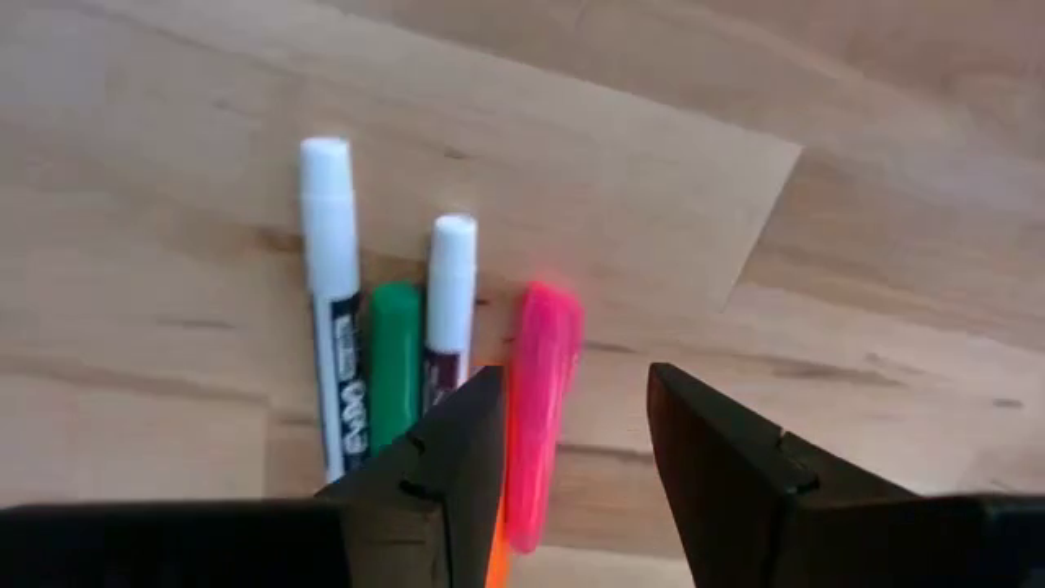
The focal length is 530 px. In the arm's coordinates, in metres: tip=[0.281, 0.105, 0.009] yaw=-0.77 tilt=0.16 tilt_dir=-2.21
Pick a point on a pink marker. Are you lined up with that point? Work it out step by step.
Pink marker: pixel (542, 384)
Spot straight below the gripper: (575, 336)
Gap right in the image ≈ -0.008 m
Gap up in the image ≈ -0.012 m
Image right, in the arm's axes = (cos(yaw), sin(yaw)) = (cos(-0.77), sin(-0.77)) = (0.718, -0.696)
Image up, in the arm's axes = (-sin(yaw), cos(yaw)) = (0.696, 0.718)
Move = gap right × image right + gap up × image up = -0.008 × (0.718, -0.696) + (-0.012) × (0.696, 0.718) = (-0.014, -0.003) m
New position = tip + move = (0.281, 0.105) + (-0.014, -0.003) = (0.267, 0.102) m
Distance to move = √((-0.014)² + (-0.003)²) = 0.014 m
Lined up (within 0.02 m)? 0.014 < 0.02, so yes
